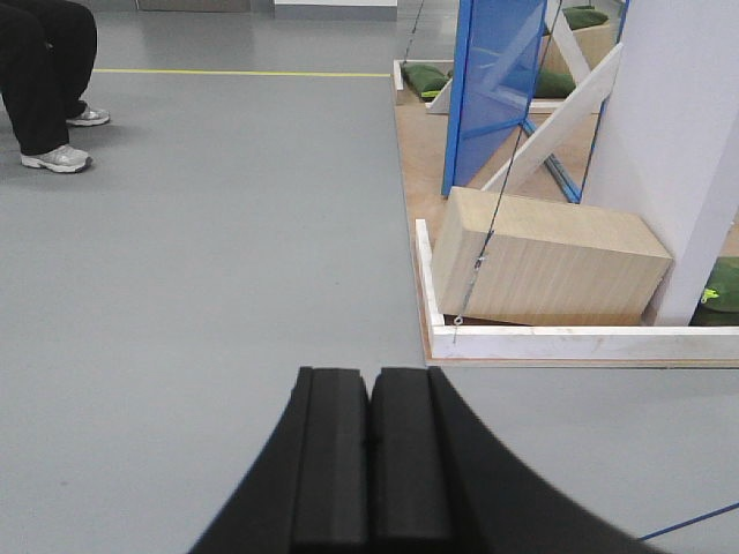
depth to the wooden block at (554, 271) (m): 1.35
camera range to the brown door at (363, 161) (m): brown door not found
the point at (176, 427) depth from viewpoint (m): 1.24
